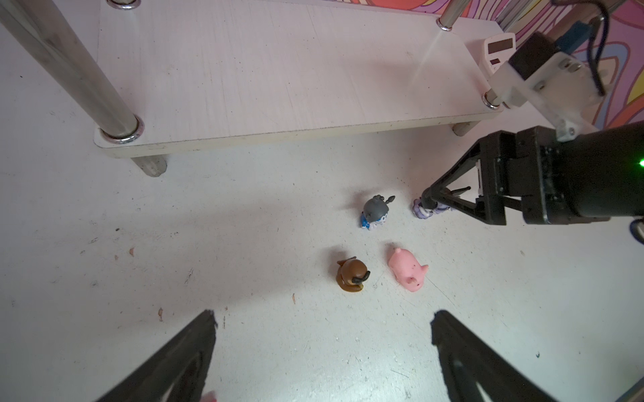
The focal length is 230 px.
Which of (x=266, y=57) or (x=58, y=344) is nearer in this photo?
(x=58, y=344)

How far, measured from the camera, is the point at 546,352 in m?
0.28

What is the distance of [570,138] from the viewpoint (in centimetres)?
17.1

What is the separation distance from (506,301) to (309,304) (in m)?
0.26

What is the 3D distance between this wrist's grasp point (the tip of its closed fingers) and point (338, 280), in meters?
0.14

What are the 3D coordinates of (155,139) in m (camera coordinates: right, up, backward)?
(-0.146, 0.047, -0.196)

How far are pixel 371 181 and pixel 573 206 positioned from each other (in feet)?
0.63

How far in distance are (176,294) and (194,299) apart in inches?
0.67

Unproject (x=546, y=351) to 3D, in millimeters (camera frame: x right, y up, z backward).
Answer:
(281, -183, -284)

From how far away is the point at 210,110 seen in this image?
0.722 feet

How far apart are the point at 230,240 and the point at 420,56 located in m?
0.36

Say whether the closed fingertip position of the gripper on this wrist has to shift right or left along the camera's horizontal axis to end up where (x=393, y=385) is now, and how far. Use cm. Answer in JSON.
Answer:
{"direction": "right", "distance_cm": 7.2}

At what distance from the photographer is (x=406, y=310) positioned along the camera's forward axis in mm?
261

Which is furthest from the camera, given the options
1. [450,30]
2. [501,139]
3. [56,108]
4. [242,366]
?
[450,30]

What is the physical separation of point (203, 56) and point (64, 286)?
9.46 inches

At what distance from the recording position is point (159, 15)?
248 millimetres

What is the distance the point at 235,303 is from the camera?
0.22m

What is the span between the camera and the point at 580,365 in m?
0.29

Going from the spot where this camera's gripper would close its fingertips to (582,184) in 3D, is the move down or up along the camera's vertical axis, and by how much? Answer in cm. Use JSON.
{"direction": "up", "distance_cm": 5.9}

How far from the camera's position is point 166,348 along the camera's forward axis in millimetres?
72

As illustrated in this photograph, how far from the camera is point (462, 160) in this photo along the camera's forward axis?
22.1 cm

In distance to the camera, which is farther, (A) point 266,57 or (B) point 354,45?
(B) point 354,45

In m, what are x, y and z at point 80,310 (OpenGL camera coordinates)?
(-0.209, -0.092, -0.194)

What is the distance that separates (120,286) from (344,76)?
316mm

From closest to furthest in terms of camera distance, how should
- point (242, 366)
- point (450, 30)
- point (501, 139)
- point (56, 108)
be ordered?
point (501, 139)
point (242, 366)
point (56, 108)
point (450, 30)

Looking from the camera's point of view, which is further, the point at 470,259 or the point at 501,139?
the point at 470,259

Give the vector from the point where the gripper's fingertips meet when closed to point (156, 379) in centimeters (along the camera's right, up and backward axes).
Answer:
(-4.7, 0.2, 3.2)
